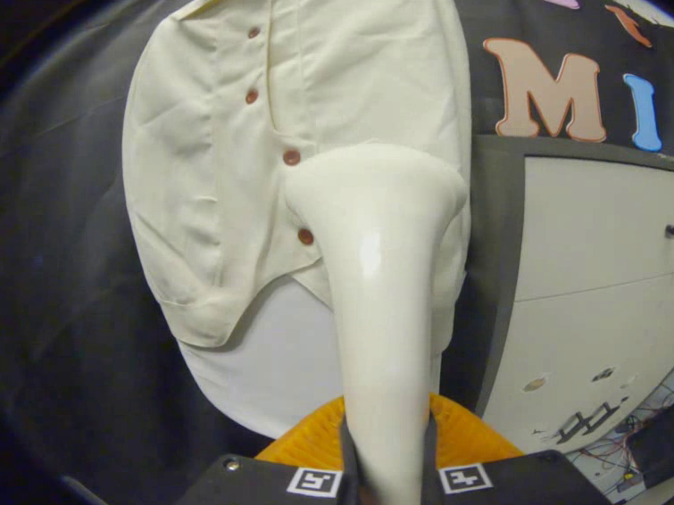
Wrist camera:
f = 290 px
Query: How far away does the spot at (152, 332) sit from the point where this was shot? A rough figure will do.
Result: Approximately 0.44 m.
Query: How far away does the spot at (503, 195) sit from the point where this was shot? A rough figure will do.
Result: Approximately 0.19 m.
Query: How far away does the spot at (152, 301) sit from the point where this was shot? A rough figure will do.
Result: Approximately 0.44 m.
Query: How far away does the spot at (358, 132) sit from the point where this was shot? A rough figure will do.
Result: Approximately 0.21 m.
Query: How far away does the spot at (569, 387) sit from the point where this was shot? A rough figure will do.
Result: Approximately 0.28 m.
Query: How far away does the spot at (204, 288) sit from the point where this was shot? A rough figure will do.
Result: Approximately 0.29 m.
